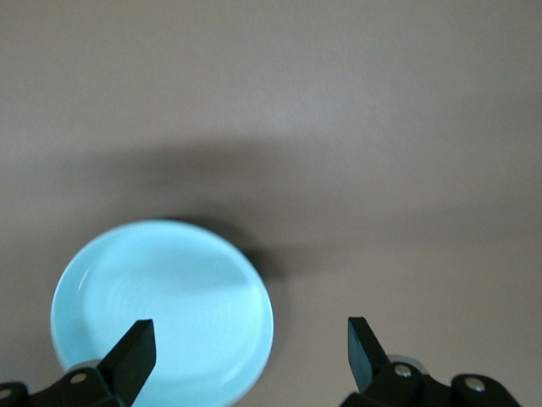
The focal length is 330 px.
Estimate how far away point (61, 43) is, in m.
0.253
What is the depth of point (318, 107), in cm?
27.0
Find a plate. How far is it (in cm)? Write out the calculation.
Position in the image: (170, 271)
Edge pixels: (51, 313), (272, 313)
Span in the image = 272 - 51 = 221 px
Real span ≈ 18.6 cm
Depth = focal length · real span / span in the image = 330 · 18.6 / 221 = 27.8 cm
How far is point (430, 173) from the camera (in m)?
0.284
